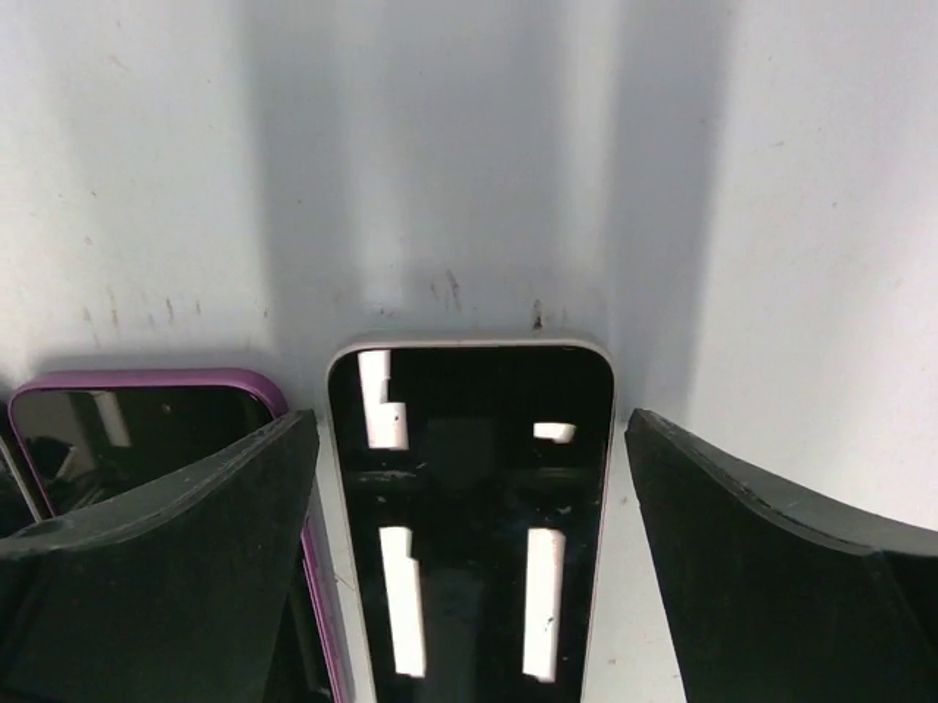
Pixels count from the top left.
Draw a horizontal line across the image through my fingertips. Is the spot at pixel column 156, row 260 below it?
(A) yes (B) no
(B)
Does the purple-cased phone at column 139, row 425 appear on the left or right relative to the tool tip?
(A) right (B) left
(B)
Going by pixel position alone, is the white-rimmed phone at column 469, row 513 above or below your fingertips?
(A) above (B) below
(B)
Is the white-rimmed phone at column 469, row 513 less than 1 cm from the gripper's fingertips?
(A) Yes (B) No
(B)
